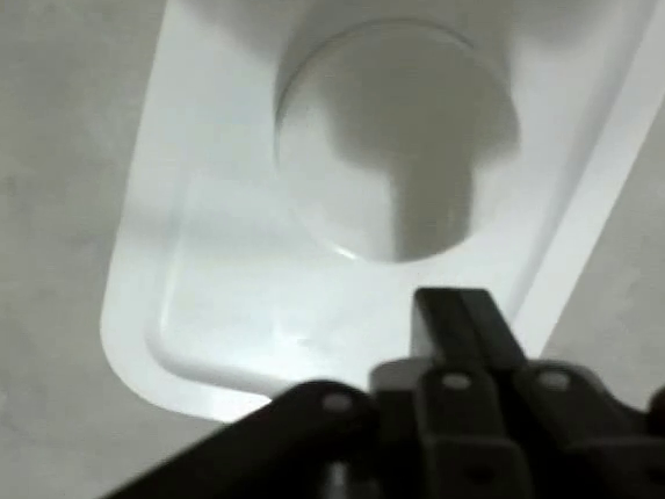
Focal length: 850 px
further back: the surface at <611, 440> or the surface at <81, 370>: The surface at <81, 370>.
the surface at <580, 299> depth (from camera): 16.6 inches.
closer to viewer the surface at <472, 324> vs the surface at <101, 384>: The surface at <472, 324>.
depth to the surface at <27, 396>: 17.5 inches.
